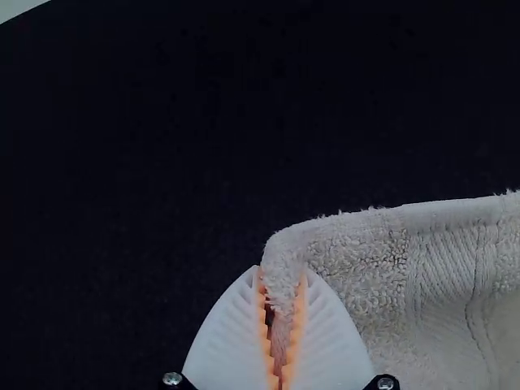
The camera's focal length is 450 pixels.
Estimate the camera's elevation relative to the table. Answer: 0.240 m
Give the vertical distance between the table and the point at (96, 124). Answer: 0.000 m
